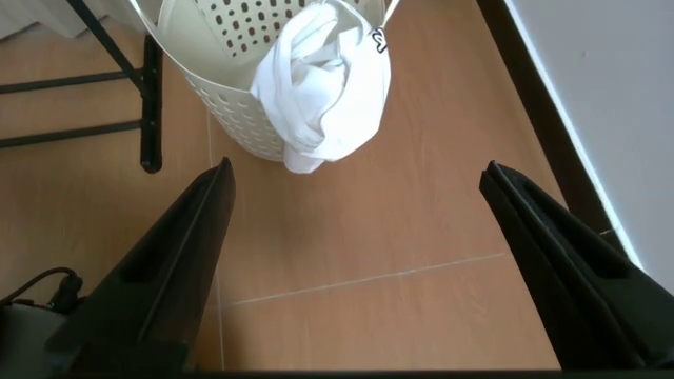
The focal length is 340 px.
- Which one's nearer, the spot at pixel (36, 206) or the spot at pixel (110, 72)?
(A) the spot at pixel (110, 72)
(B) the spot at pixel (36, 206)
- B
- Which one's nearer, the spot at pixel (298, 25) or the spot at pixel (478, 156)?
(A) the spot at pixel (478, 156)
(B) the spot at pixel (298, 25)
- B
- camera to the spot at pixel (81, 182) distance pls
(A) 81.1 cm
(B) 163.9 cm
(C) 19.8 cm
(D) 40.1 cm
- A
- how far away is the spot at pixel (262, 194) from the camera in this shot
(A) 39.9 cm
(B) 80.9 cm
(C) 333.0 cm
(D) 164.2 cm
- B
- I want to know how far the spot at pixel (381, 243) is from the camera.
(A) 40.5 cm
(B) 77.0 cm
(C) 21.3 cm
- B
